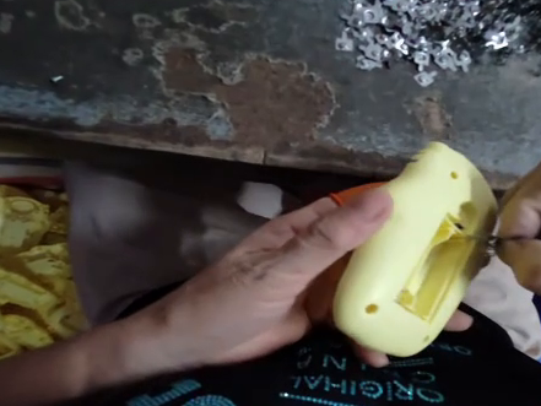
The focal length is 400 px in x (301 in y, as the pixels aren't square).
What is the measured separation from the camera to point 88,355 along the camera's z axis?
16.7 centimetres

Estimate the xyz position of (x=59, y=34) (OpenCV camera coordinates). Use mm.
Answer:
(-102, -110, 249)

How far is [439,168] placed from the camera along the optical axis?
15.6 centimetres

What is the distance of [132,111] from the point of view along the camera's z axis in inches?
9.31

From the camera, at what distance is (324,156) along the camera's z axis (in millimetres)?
224

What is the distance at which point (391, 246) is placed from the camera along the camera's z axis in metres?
0.14

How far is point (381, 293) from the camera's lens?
0.13m

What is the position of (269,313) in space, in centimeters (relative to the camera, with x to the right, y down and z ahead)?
(-0.1, 5.6, 14.9)

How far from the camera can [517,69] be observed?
0.23 meters

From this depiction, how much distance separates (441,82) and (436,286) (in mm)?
160

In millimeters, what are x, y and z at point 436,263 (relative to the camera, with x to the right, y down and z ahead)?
(72, 34, 159)

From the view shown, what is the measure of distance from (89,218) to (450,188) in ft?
1.07

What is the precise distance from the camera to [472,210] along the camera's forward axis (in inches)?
6.28

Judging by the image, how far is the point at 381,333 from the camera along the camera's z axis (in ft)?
0.42

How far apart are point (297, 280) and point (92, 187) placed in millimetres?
313
